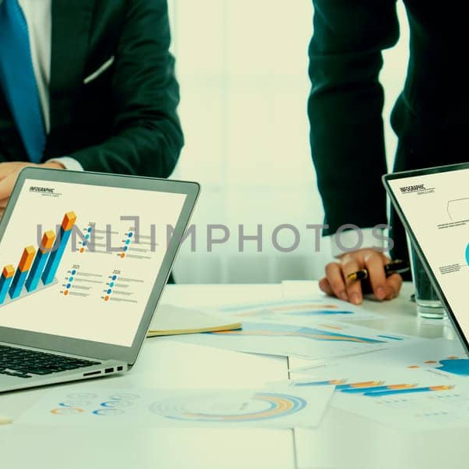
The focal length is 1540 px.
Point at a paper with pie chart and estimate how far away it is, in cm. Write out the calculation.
Pixel: (183, 407)
Opposite edges: (24, 412), (327, 405)
Apparent size = sqrt((327 - 24)^2 + (412 - 405)^2) = 303 px
Physical size ≈ 26.3 cm
Distance from the camera = focal length * physical size / apparent size = 1540 * 26.3 / 303 = 133.7 cm
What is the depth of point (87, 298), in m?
1.552
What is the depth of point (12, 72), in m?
2.192
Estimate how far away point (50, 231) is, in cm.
162.3
